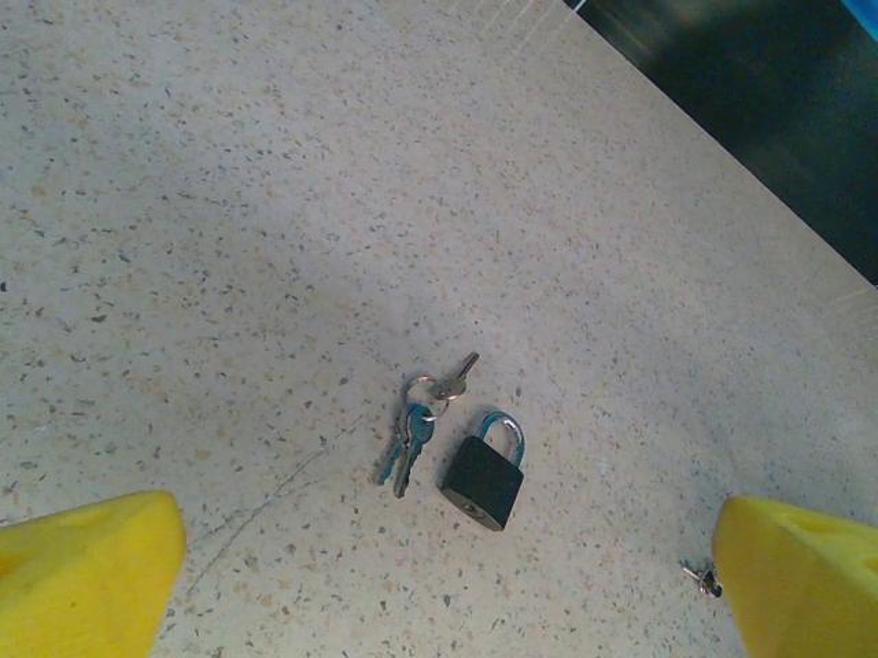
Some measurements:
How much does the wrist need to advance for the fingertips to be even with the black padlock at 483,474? 0.109 metres
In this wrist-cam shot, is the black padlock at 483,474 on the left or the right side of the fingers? right
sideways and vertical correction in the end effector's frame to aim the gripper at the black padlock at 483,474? right: 0.016 metres, down: 0.088 metres
